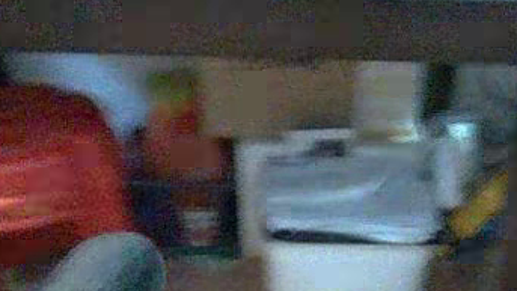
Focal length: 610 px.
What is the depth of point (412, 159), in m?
1.171
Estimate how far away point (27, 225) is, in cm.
82.6
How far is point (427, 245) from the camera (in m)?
1.035
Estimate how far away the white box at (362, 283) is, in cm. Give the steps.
Real size ≈ 28.6 cm
Opposite edges: (265, 279), (424, 286)
Apparent size = sqrt((424 - 265)^2 + (286 - 279)^2) = 159 px
Depth = focal length * real size / apparent size = 610 * 28.6 / 159 = 109.7 cm
